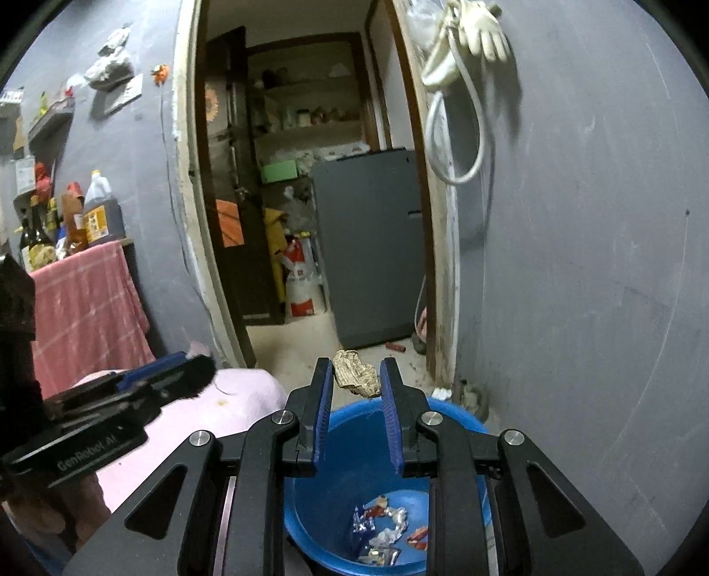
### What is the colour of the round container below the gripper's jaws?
Bright blue.

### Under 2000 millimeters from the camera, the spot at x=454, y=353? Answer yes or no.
yes

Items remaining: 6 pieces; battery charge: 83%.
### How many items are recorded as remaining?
There are 6 pieces remaining.

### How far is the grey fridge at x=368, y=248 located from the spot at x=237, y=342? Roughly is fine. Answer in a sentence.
The distance of the grey fridge at x=368, y=248 from the spot at x=237, y=342 is about 627 millimeters.

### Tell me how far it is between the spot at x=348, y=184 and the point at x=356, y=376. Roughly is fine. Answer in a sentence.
The direct distance between the spot at x=348, y=184 and the point at x=356, y=376 works out to 1006 millimeters.

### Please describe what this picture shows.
A gripper holds a crumpled piece of material above an open container with scraps inside, in front of a doorway leading to a cluttered room with shelves.

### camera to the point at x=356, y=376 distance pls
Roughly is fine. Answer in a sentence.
In camera coordinates, the point at x=356, y=376 has a depth of 117 millimeters.

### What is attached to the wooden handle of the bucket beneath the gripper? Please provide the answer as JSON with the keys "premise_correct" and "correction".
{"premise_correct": false, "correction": "No wooden handle is visible on the bucket; the visible contents are crumpled wrappers and scraps lying inside it."}

